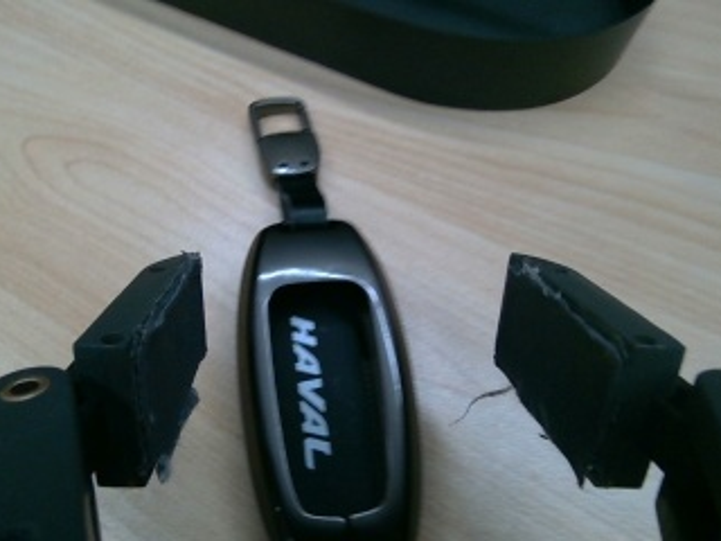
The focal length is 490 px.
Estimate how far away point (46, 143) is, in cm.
17.6
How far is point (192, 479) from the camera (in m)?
0.118
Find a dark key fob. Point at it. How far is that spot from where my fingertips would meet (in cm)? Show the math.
Where the fingertips would meet: pixel (351, 298), depth: about 11.2 cm
Dark key fob: pixel (325, 375), depth: about 11.9 cm
Forward = object depth - fingertip depth = 11.9 - 11.2 = 0.7 cm
Right of the fingertips: about -0.6 cm
Down from the fingertips: about 1.9 cm
Total distance = sqrt(forward^2 + right^2 + down^2) = sqrt(0.7^2 + (-0.6)^2 + 1.9^2) = 2.1 cm
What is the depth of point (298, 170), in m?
0.157
